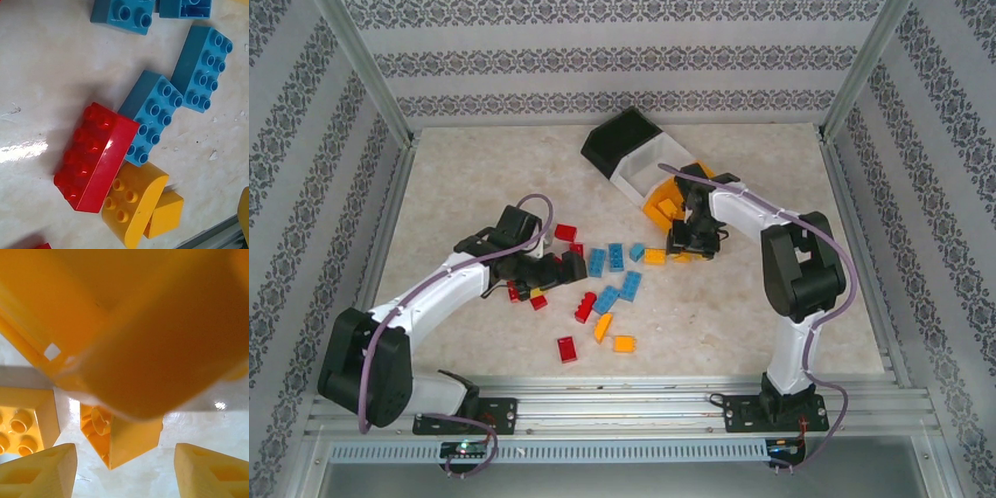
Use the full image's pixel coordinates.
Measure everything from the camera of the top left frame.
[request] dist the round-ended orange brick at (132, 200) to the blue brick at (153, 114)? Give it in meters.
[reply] 0.064m
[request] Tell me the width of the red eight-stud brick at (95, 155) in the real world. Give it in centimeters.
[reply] 3.8cm
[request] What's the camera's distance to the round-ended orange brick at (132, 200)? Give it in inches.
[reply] 7.5in
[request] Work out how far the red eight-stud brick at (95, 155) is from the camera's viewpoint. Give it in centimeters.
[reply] 16.2cm
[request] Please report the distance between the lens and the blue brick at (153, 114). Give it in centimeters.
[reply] 18.7cm
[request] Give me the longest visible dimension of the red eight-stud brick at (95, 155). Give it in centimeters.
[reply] 6.3cm
